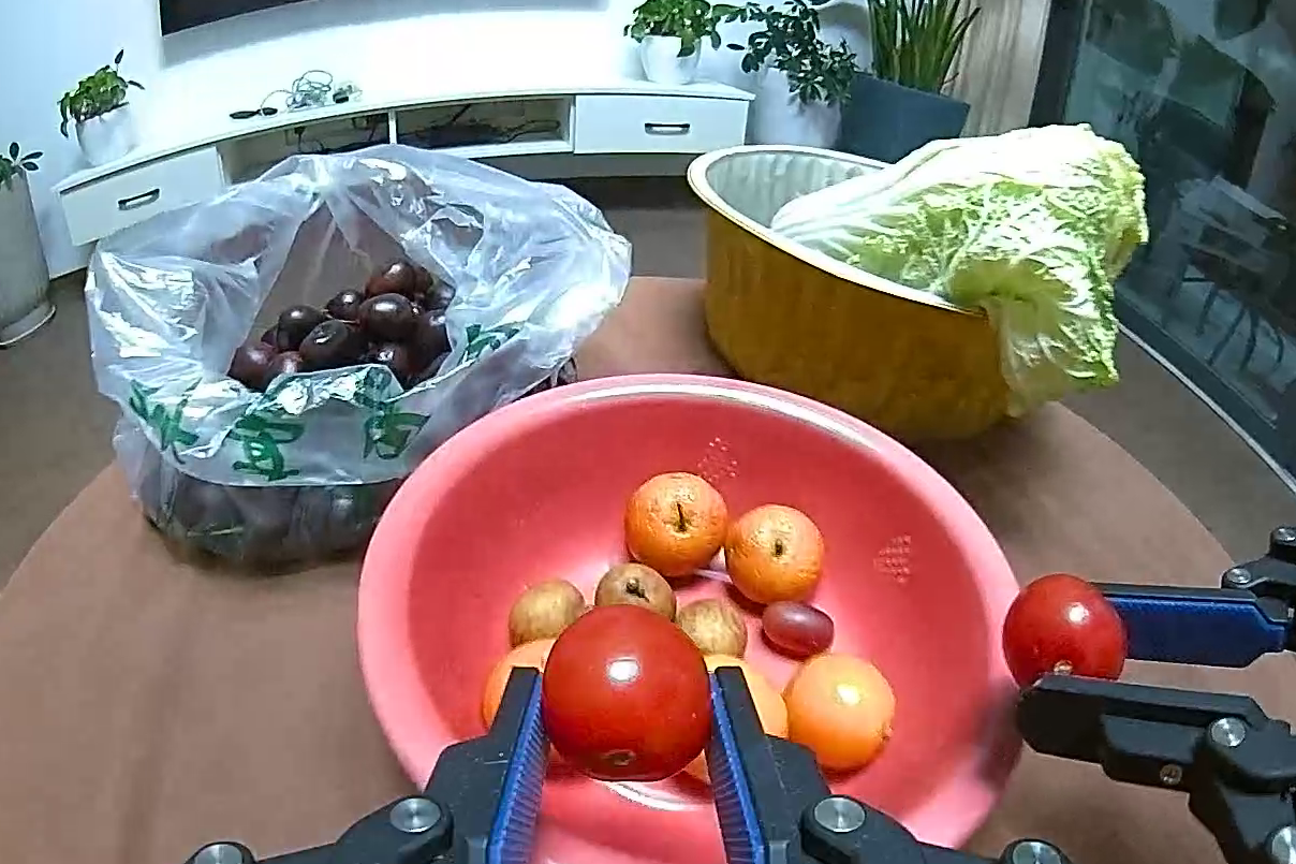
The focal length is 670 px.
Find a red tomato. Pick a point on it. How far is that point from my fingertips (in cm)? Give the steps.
Where the fingertips would meet: pixel (624, 695), depth ~ 13.1 cm
Red tomato: pixel (628, 703), depth ~ 10.2 cm
Ahead = object depth - fingertip depth = 10.2 - 13.1 = -2.9 cm
Right of the fingertips ~ 0.1 cm
Down from the fingertips ~ -0.6 cm
Straight-line distance = sqrt(ahead**2 + right**2 + down**2) = sqrt((-2.9)**2 + 0.1**2 + (-0.6)**2) = 3.0 cm
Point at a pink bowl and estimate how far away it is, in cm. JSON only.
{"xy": [540, 489], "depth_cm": 23.6}
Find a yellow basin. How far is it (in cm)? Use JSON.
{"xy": [827, 338], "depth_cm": 30.2}
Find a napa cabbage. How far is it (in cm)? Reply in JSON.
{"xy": [998, 240], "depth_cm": 21.6}
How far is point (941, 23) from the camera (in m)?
1.47
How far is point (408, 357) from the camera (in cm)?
29.2
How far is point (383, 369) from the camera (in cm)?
20.5
